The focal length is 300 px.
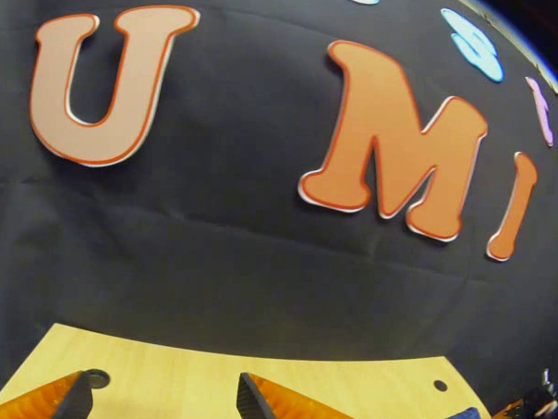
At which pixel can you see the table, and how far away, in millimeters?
[167,395], 400 millimeters

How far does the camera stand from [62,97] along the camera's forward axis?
34.3 centimetres

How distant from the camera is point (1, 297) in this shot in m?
0.389

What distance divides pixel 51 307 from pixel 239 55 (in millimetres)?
664

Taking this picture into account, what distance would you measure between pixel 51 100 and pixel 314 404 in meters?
0.529

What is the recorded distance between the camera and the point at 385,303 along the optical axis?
0.601 m

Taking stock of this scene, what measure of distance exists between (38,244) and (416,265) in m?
0.759

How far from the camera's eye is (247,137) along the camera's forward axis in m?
0.424

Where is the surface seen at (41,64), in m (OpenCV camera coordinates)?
(-0.337, -0.298, 0.314)

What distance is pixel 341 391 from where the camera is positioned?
568 millimetres

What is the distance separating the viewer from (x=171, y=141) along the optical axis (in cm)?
39.9

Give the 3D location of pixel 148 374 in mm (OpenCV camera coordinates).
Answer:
(-227, 356, 439)

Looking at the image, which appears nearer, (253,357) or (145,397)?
(145,397)

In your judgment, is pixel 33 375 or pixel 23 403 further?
pixel 33 375

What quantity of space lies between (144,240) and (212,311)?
8.29 inches

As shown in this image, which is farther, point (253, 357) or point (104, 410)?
point (253, 357)

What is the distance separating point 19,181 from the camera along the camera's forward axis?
368 millimetres

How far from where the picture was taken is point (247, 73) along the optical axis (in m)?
0.393
